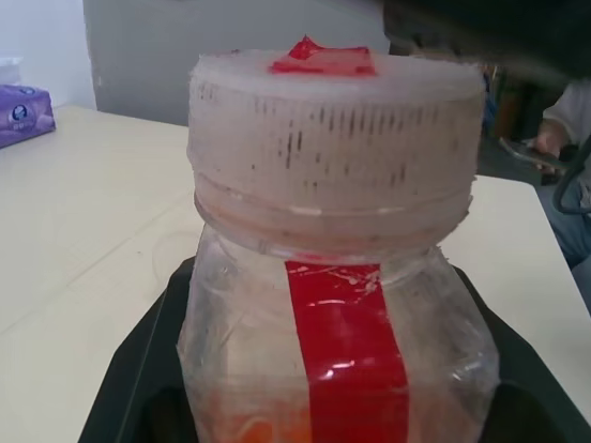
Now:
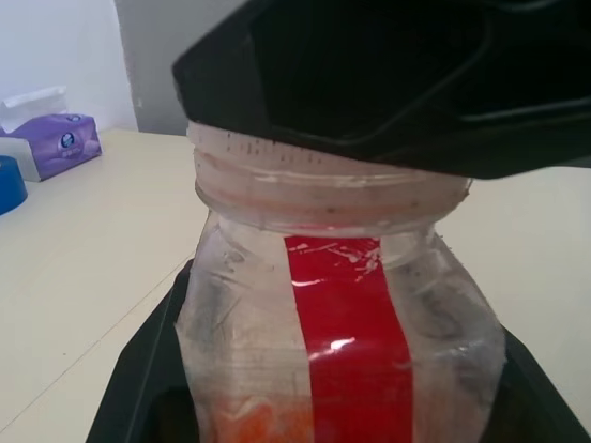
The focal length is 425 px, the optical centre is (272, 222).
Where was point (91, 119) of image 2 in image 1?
[46, 93]
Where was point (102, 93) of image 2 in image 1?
[60, 68]
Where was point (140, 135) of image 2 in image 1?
[99, 114]
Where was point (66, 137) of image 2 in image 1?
[19, 109]
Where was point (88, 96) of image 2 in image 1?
[45, 70]
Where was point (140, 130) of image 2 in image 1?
[99, 109]
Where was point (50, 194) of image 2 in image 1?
out of view
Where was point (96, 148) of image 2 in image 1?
[50, 123]
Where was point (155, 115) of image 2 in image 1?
[116, 95]
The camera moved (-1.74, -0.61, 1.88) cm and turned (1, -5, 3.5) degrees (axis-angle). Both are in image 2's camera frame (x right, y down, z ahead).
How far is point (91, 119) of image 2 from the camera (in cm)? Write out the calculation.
In image 1: (46, 93)
Lens distortion: small
With the camera's turn undone = (46, 93) rotated by (-1, 5, -3.5) degrees = (86, 118)
Disparity in x = 86 - 91 = -5 px, too small to triangulate
Depth by eye ~ 61.8 cm
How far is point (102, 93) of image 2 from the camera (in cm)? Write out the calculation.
In image 1: (60, 68)
Lens distortion: small
With the camera's turn undone = (60, 68) rotated by (-1, 5, -3.5) degrees = (97, 94)
Disparity in x = 97 - 102 = -5 px, too small to triangulate
Depth by eye ~ 74.1 cm
